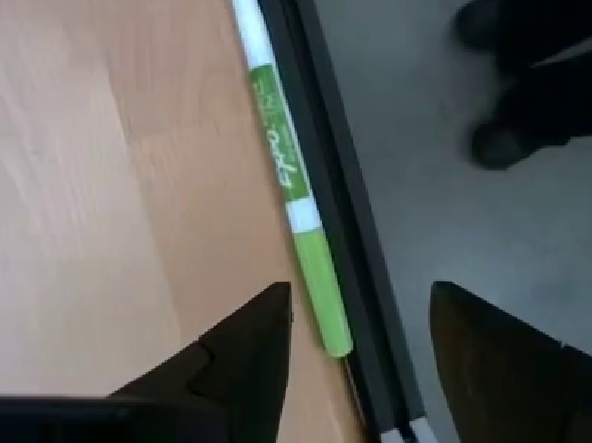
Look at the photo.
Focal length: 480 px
### Tell me the distance between the camera and the green marker at (287, 172). Answer in a sentence.
The picture puts the green marker at (287, 172) at a depth of 17 centimetres.

### wrist view, fingers at the green marker at (287, 172), up or down? Answer in a sentence.
In the camera picture, the vertical way to aim at the green marker at (287, 172) is up.

### Does the end effector need a leftward or rightward shift to align with the green marker at (287, 172)? Answer in a sentence.
To grasp the green marker at (287, 172), the jaws have to slide left.

